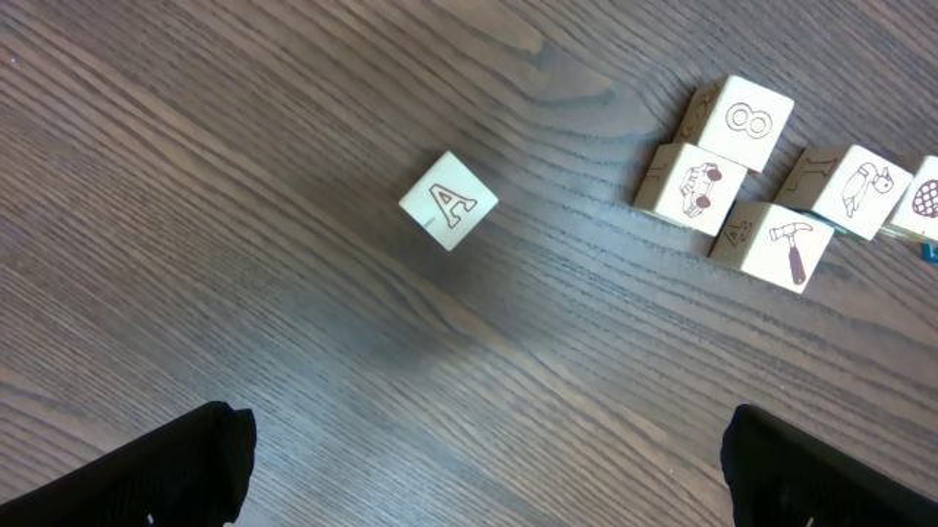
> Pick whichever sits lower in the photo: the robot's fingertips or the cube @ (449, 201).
the robot's fingertips
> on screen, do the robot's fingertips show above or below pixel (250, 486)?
above
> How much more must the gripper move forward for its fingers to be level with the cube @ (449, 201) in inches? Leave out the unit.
4.6
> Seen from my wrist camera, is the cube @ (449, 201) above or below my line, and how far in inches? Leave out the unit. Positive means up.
0.4
